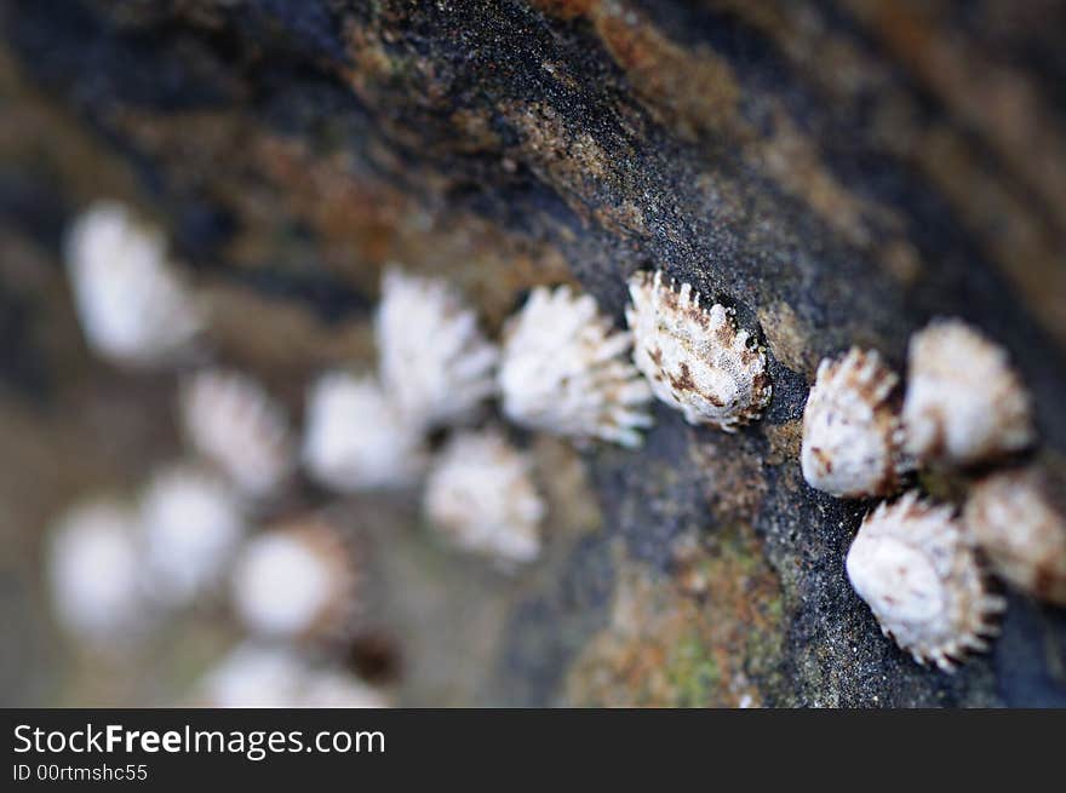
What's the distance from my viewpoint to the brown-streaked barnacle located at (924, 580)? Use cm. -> 17.0cm
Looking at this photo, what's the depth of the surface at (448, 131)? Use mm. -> 181mm
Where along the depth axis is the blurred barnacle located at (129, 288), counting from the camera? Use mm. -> 216mm
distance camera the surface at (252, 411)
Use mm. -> 220mm
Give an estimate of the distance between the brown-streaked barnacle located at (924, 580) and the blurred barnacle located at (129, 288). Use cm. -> 11.3cm
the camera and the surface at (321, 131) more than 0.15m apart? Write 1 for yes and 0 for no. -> 1
